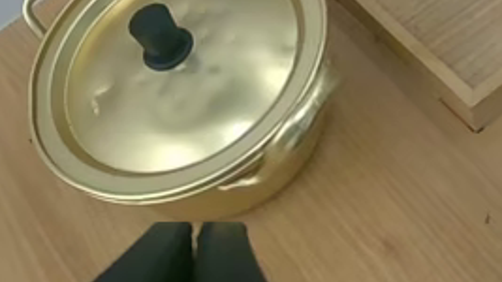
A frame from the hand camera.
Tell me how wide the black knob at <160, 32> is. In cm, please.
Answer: 3.3 cm.
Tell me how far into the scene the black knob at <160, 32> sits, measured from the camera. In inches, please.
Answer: 14.1 in.
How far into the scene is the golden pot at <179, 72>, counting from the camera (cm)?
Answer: 36.8 cm.
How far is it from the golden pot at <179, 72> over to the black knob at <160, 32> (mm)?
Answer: 23 mm.
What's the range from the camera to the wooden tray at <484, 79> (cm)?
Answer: 38.8 cm.
